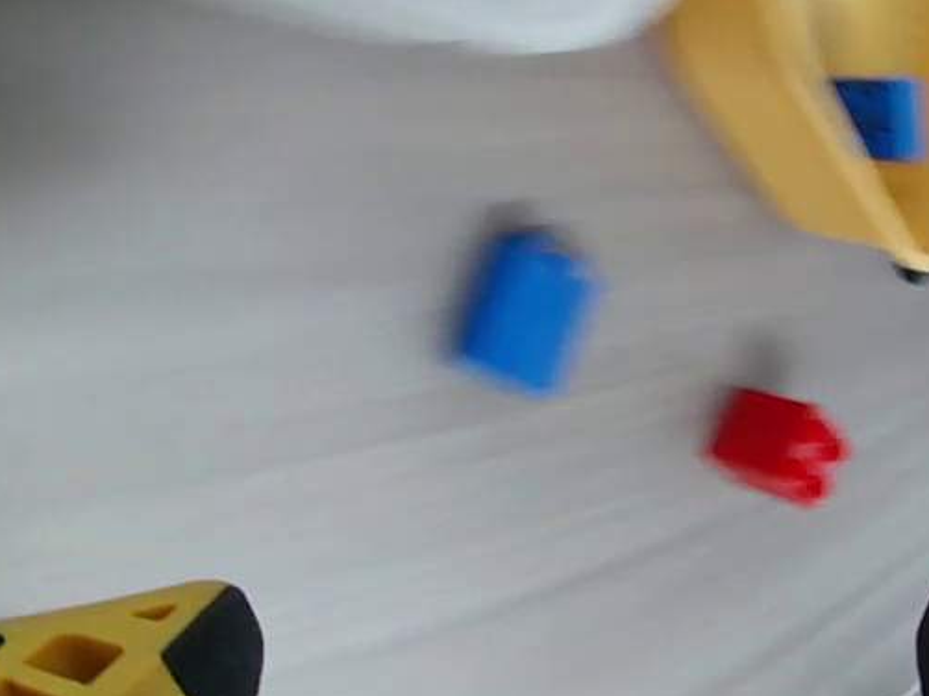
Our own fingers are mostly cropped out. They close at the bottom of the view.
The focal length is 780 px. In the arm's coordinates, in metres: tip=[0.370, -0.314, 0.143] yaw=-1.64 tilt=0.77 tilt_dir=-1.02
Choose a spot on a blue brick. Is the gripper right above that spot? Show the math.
Blue brick: pixel (532, 297)
Spot straight below the gripper: (263, 440)
Error right in the image ≈ 0.074 m
Error up in the image ≈ 0.035 m
Image right, in the arm's axes = (cos(yaw), sin(yaw)) = (cos(-1.64), sin(-1.64)) = (-0.069, -0.998)
Image up, in the arm's axes = (-sin(yaw), cos(yaw)) = (0.998, -0.069)
Move = error right * image right + error up * image up = 0.074 * (-0.069, -0.998) + 0.035 * (0.998, -0.069) = (0.030, -0.076) m
Goal = tip + move = (0.370, -0.314) + (0.030, -0.076) = (0.400, -0.390) m
Length of the move = sqrt(0.030^2 + (-0.076)^2) = 0.082 m
Lined up (within 0.02 m)? 0.082 >= 0.02, so no
